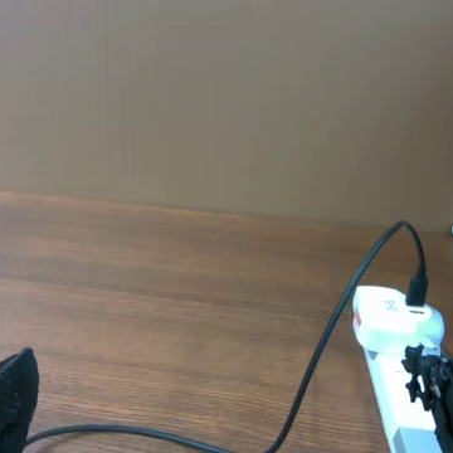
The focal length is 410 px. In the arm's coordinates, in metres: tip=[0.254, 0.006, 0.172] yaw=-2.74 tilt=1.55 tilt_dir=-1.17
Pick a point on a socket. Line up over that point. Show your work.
Socket: pixel (381, 389)
Where the gripper would land: below the picture
Offset right in the picture ≈ 0.130 m
Offset up in the picture ≈ 0.164 m
Picture right, in the arm's axes = (cos(yaw), sin(yaw)) = (cos(-2.74), sin(-2.74)) = (-0.920, -0.391)
Picture up, in the arm's axes = (-sin(yaw), cos(yaw)) = (0.391, -0.920)
Move = offset right × picture right + offset up × picture up = 0.130 × (-0.920, -0.391) + 0.164 × (0.391, -0.920) = (-0.055, -0.202) m
New position = tip + move = (0.254, 0.006) + (-0.055, -0.202) = (0.199, -0.196) m
Length of the move = √((-0.055)² + (-0.202)²) = 0.209 m
Lined up before moving (within 0.02 m)? 0.209 ≥ 0.02, so no
